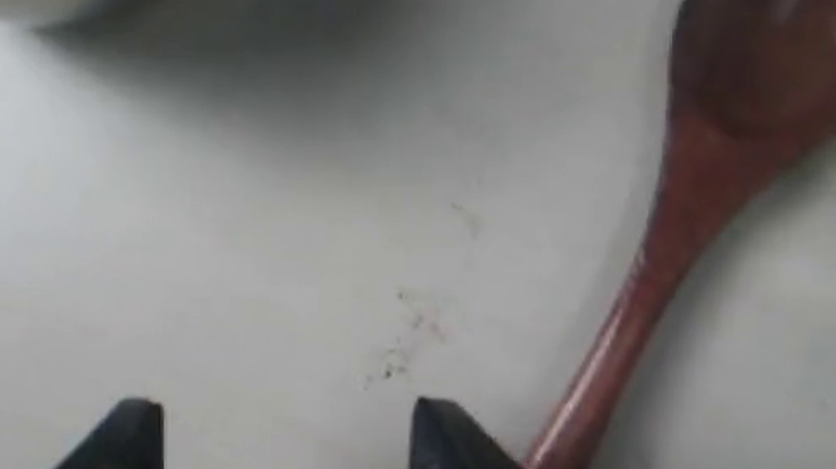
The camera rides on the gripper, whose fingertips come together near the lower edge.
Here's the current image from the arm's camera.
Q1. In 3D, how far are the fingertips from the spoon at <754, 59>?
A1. 0.107 meters

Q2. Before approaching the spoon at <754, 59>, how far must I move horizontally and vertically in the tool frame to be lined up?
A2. right: 0.082 meters and up: 0.050 meters

